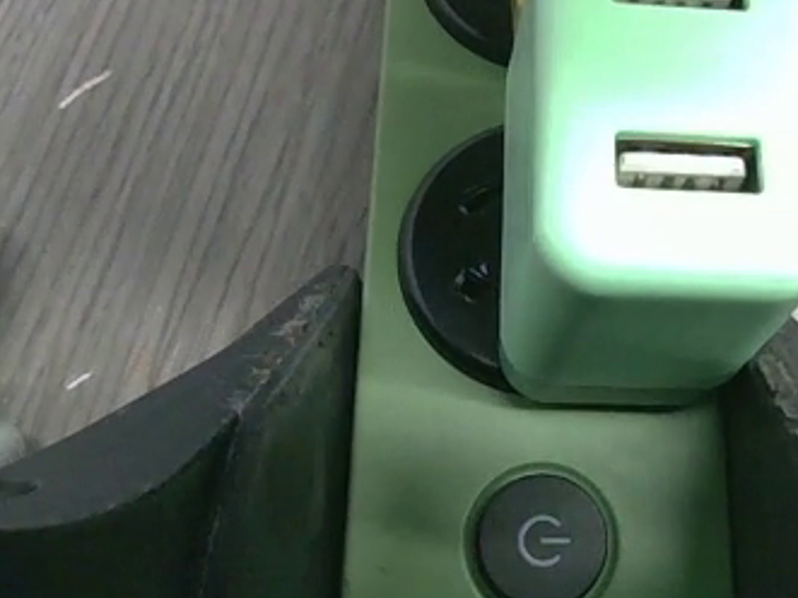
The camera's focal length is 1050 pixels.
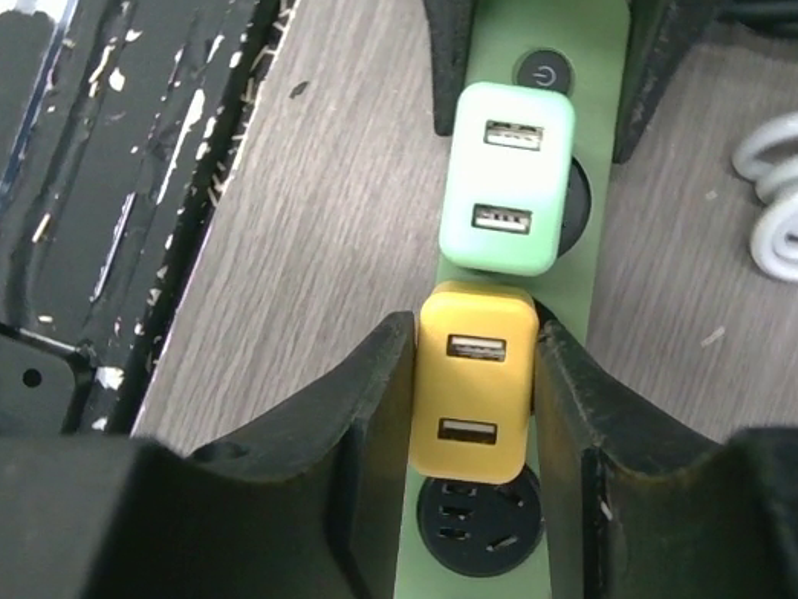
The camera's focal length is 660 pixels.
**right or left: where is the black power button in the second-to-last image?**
right

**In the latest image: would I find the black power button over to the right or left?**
right

